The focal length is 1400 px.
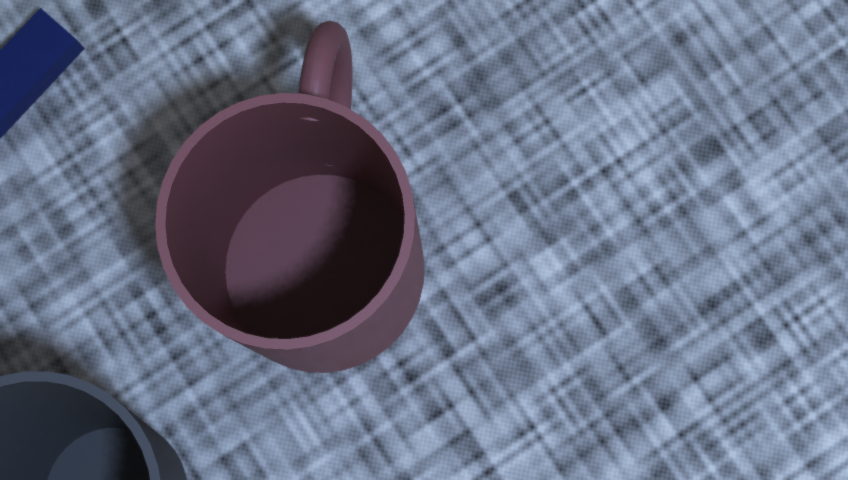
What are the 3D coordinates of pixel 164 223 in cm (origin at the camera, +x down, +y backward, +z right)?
(-0.5, -41.4, -7.7)

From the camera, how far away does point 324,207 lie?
20.59 inches

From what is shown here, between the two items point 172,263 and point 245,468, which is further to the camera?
point 245,468

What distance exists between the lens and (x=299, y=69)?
1.757 ft

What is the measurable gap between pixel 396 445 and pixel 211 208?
0.370 ft

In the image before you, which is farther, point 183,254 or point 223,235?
point 223,235

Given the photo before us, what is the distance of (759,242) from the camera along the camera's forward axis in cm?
52.1

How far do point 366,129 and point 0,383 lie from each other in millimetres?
134

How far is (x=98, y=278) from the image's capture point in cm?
52.5

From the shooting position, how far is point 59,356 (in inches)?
20.51

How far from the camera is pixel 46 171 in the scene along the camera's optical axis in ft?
1.75

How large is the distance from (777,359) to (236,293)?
0.20 metres

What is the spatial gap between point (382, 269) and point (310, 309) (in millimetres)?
30

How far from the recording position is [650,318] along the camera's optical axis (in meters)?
0.52

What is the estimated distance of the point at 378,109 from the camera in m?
0.53

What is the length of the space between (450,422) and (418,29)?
0.15 meters

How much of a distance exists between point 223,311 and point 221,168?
0.170 ft

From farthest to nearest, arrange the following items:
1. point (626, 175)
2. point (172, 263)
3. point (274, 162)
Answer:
point (626, 175) → point (274, 162) → point (172, 263)

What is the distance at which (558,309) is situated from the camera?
20.42 inches

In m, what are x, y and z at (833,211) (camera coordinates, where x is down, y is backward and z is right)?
(-0.011, -0.522, 0.153)

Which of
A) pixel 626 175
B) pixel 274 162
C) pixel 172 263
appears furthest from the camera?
pixel 626 175

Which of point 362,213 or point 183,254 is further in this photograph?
point 362,213

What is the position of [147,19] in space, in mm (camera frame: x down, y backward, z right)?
(-85, -540, -107)
